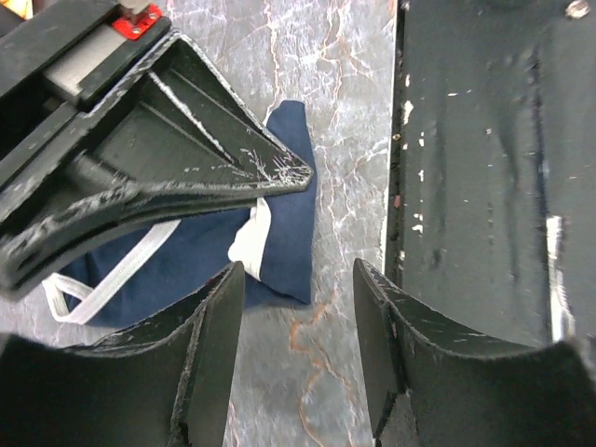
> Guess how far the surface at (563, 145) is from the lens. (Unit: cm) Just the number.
15.6
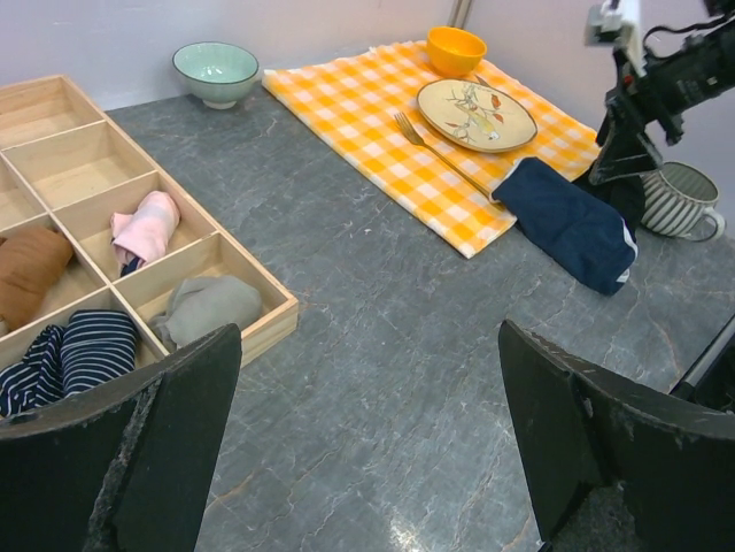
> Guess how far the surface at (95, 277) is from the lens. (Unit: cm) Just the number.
40.4
